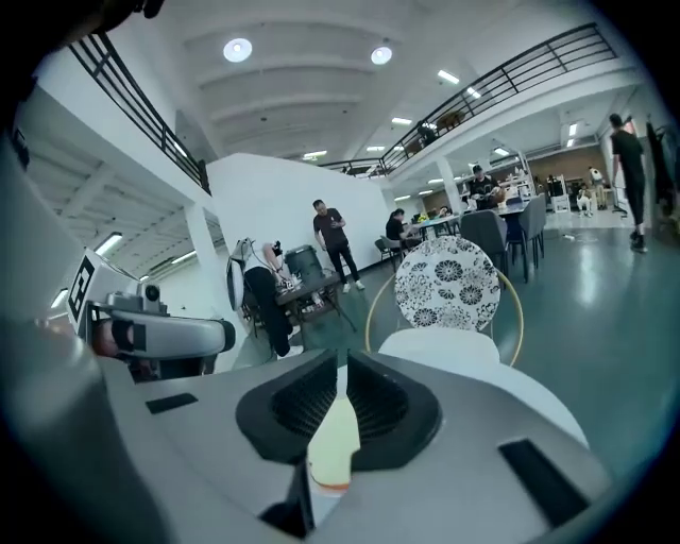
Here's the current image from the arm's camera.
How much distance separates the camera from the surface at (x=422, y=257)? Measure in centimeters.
about 60.0 cm
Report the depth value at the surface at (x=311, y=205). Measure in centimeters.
about 304.4 cm
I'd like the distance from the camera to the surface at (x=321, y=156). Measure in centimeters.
about 510.6 cm
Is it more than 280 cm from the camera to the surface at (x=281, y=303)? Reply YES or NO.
NO
